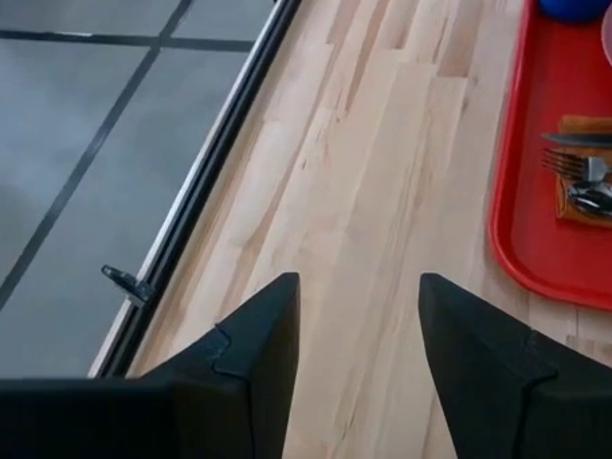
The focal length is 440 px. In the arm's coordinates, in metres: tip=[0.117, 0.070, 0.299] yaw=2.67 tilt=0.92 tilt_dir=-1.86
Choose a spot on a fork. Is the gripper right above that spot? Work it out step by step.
Fork: at (579, 168)
Going straight down, the gripper lands at: (423, 430)
Error right in the picture ≈ 0.180 m
Error up in the picture ≈ 0.229 m
Picture right, in the arm's axes = (cos(yaw), sin(yaw)) = (cos(2.67), sin(2.67)) = (-0.891, 0.454)
Picture up, in the arm's axes = (-sin(yaw), cos(yaw)) = (-0.454, -0.891)
Move = error right * picture right + error up * picture up = 0.180 * (-0.891, 0.454) + 0.229 * (-0.454, -0.891) = (-0.264, -0.122) m
New position = tip + move = (0.117, 0.070) + (-0.264, -0.122) = (-0.147, -0.052) m
Length of the move = sqrt((-0.264)^2 + (-0.122)^2) = 0.291 m
Lined up (within 0.02 m)? 0.291 >= 0.02, so no
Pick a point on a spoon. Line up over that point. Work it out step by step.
Spoon: at (599, 199)
Going straight down, the gripper lands at: (423, 430)
Error right in the picture ≈ 0.187 m
Error up in the picture ≈ 0.191 m
Picture right, in the arm's axes = (cos(yaw), sin(yaw)) = (cos(2.67), sin(2.67)) = (-0.891, 0.454)
Picture up, in the arm's axes = (-sin(yaw), cos(yaw)) = (-0.454, -0.891)
Move = error right * picture right + error up * picture up = 0.187 * (-0.891, 0.454) + 0.191 * (-0.454, -0.891) = (-0.253, -0.085) m
New position = tip + move = (0.117, 0.070) + (-0.253, -0.085) = (-0.136, -0.015) m
Length of the move = sqrt((-0.253)^2 + (-0.085)^2) = 0.267 m
Lined up before moving (within 0.02 m)? 0.267 >= 0.02, so no
